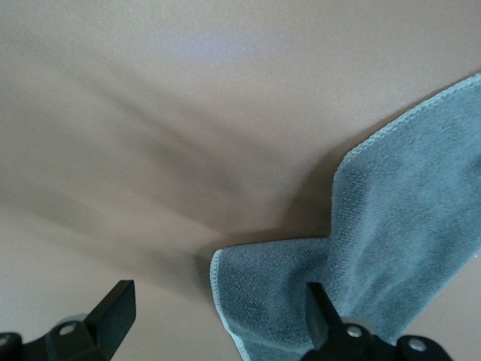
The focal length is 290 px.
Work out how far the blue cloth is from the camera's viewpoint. Roughly 19.2 cm.
